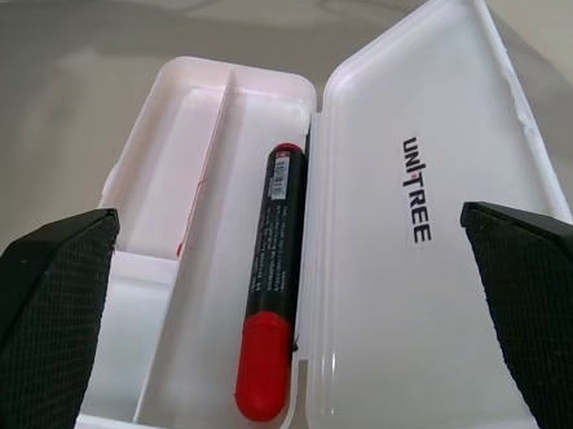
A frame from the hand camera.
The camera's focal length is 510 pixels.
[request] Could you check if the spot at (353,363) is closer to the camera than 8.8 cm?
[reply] No
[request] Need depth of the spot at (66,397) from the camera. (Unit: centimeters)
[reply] 7.3 cm
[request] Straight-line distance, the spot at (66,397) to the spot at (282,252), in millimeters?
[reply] 155 mm
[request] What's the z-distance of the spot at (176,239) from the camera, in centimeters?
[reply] 25.0 cm
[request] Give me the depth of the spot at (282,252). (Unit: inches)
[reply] 8.8 in
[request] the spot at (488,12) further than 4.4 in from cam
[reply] Yes
